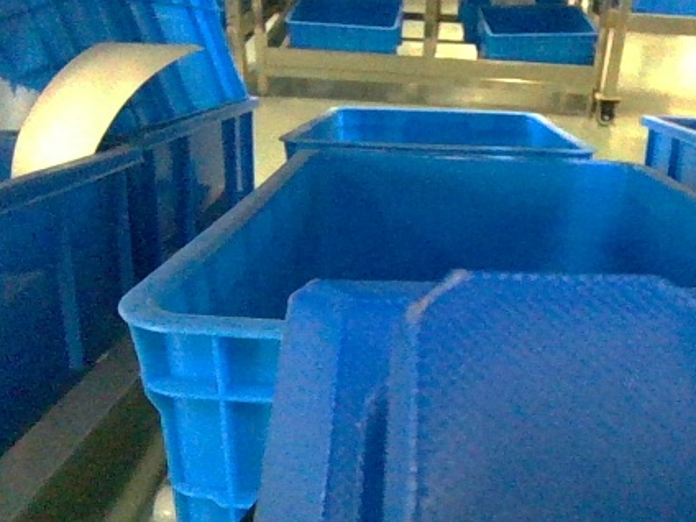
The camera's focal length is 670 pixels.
From where the camera stands, is the blue container near [199, 319] or the pale curved sheet near [84, 94] closer? Answer in a sentence.
The blue container sits closer.
Is pixel [110, 283] further away from the camera than pixel [178, 407]? Yes or no?
Yes
dist the blue container near [199, 319] to the pale curved sheet near [84, 94]? Tell me briefly.
Close to 42.3 centimeters.
nearer the camera? pixel [496, 132] or pixel [109, 240]
Tell me briefly.
Going with pixel [109, 240].
how far is it pixel [668, 156] to pixel [178, 407]
Tell me briefly.
84.9 centimeters
Check if pixel [64, 50] is closer to camera than pixel [668, 156]. Yes or no?
Yes
Between pixel [110, 283] and pixel [64, 50], how far is it? Tell me briefly.
Looks like 23.3 centimeters.
Are the camera and pixel [10, 516] more than 21 centimeters apart? Yes or no?
Yes
